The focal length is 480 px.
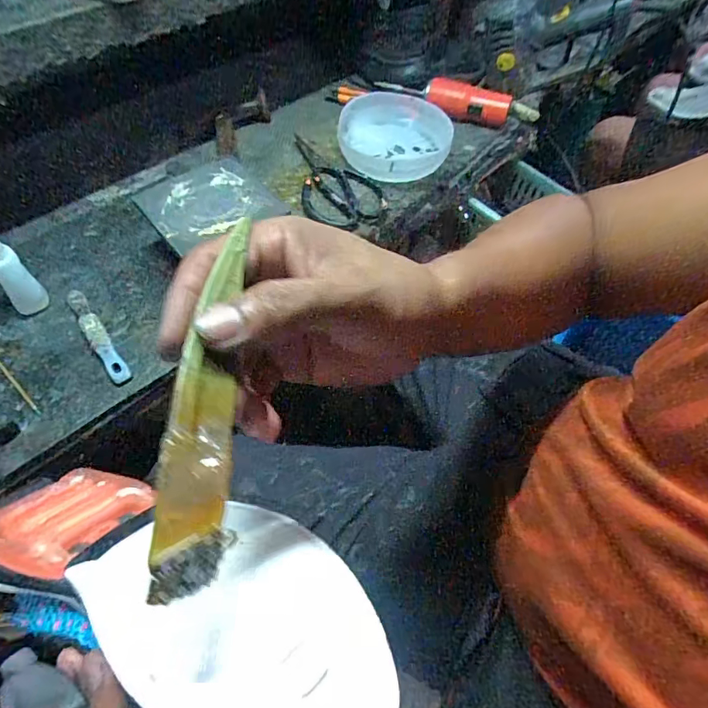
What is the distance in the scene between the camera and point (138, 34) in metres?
0.488

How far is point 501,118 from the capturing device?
70.0 centimetres

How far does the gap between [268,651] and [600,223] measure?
32.9 centimetres

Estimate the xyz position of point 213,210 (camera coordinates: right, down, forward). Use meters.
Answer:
(-0.139, -0.142, 0.470)

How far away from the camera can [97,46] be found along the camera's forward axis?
46.9 cm

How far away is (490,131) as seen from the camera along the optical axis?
691mm

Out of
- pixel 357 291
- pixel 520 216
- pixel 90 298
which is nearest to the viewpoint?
pixel 357 291

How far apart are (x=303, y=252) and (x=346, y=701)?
0.557 feet

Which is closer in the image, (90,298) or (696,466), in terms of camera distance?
(696,466)

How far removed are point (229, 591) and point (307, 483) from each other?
0.268 meters

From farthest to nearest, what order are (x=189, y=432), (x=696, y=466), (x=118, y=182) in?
(x=118, y=182) > (x=696, y=466) > (x=189, y=432)

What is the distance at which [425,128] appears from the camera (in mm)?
651

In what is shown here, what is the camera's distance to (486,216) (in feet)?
2.440

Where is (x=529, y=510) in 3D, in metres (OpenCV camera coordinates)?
(0.133, 0.118, 0.359)

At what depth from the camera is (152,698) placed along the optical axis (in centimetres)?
14.9

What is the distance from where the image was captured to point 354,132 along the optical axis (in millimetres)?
639

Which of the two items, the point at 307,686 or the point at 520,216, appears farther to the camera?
the point at 520,216

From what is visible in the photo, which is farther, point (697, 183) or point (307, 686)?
point (697, 183)

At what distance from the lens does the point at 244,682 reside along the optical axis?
15.7cm

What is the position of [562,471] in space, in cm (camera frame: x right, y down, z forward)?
(15.1, 8.5, 34.4)

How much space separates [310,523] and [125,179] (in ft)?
1.612

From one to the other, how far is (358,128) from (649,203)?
0.423 metres

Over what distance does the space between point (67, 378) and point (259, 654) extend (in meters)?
0.370
